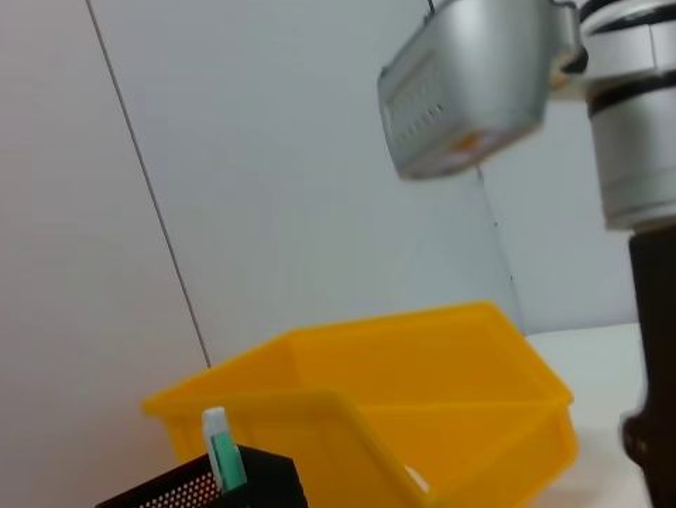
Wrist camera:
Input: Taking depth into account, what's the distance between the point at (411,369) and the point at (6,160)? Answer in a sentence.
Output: My estimate is 0.301 m.
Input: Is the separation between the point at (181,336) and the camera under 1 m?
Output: Yep.
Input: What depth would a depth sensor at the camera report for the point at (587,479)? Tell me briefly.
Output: Maybe 0.532 m.
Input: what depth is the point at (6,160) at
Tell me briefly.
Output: Around 0.567 m.
